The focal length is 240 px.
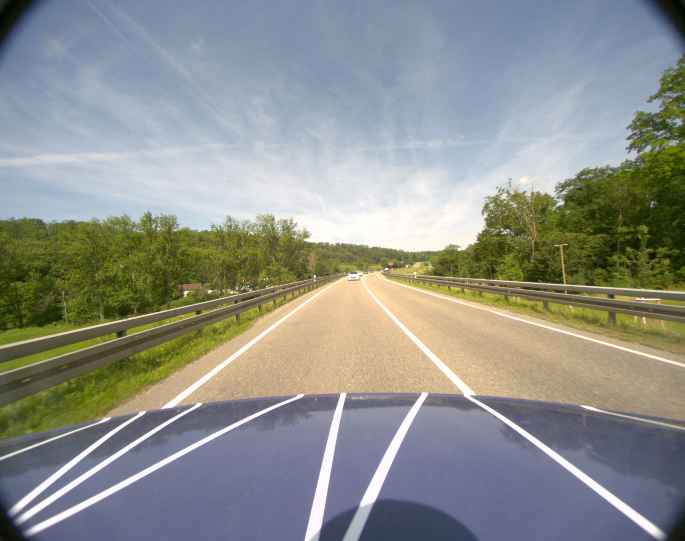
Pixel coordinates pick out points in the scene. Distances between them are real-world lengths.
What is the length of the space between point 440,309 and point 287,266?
5736 cm

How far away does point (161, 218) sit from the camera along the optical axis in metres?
58.2

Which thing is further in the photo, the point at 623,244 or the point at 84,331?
the point at 84,331

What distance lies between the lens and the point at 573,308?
6503mm

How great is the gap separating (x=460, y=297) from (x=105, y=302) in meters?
71.6

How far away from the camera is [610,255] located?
96.2 ft

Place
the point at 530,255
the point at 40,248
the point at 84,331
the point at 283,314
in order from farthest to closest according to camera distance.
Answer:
the point at 40,248, the point at 84,331, the point at 530,255, the point at 283,314

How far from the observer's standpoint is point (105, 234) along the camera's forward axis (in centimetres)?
5624

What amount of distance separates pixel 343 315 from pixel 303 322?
1707 millimetres

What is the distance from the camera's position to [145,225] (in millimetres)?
55520

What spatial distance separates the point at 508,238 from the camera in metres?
43.1

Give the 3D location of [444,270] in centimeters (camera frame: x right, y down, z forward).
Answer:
(3189, -90, 7591)

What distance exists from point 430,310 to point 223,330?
24.2 feet

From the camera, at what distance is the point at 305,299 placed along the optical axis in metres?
14.4

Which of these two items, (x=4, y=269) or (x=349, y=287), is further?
(x=4, y=269)

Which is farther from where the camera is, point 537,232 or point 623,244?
point 537,232

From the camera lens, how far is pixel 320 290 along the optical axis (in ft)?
70.0

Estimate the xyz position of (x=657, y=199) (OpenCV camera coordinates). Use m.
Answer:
(42.28, -9.93, 32.45)

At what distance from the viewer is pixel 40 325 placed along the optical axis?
2129 inches

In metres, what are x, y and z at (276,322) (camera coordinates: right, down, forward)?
(-2.31, 1.68, 8.21)

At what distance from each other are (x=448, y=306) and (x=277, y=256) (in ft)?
186

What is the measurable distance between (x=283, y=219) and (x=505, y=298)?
56.0 meters

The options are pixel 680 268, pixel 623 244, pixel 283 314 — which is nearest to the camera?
pixel 283 314
